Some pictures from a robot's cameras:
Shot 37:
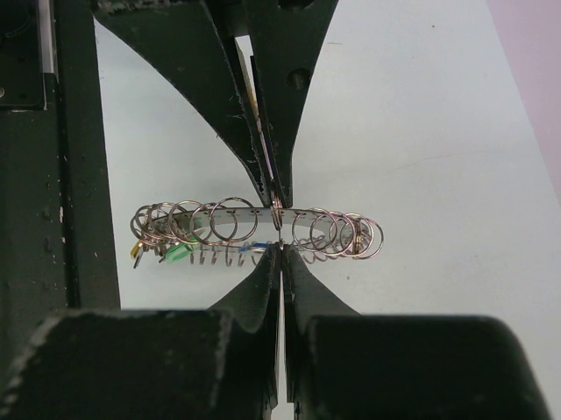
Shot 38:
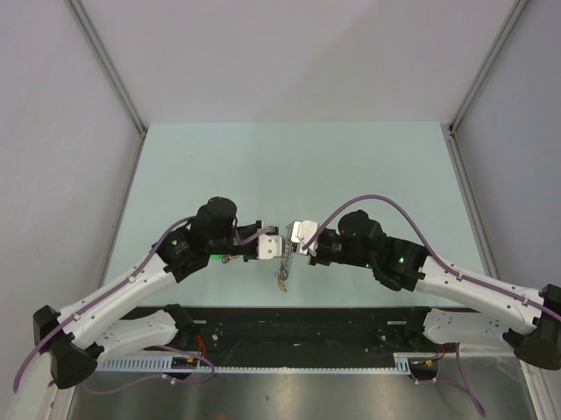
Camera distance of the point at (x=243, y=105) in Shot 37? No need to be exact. approximately 118mm
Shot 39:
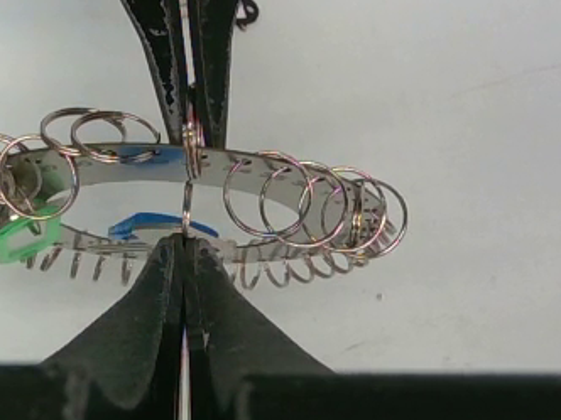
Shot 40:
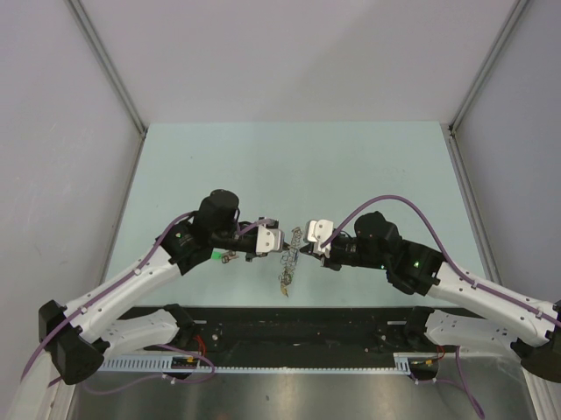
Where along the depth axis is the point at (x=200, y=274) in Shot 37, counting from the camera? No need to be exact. approximately 352mm
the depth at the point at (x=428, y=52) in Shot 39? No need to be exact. approximately 495mm
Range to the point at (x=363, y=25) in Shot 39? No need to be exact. approximately 481mm
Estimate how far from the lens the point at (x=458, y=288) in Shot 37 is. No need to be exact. approximately 458mm
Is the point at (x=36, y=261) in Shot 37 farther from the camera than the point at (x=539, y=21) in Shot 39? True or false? false
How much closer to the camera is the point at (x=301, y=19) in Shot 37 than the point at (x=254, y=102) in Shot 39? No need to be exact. 339mm
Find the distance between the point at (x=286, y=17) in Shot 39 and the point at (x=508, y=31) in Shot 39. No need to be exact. approximately 184mm
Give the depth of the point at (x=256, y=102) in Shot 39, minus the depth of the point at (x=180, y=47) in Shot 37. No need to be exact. 338mm
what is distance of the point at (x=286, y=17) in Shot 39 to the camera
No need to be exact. approximately 459mm
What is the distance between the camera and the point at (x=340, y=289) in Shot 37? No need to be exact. approximately 401mm
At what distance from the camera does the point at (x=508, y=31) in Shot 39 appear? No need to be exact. approximately 529mm
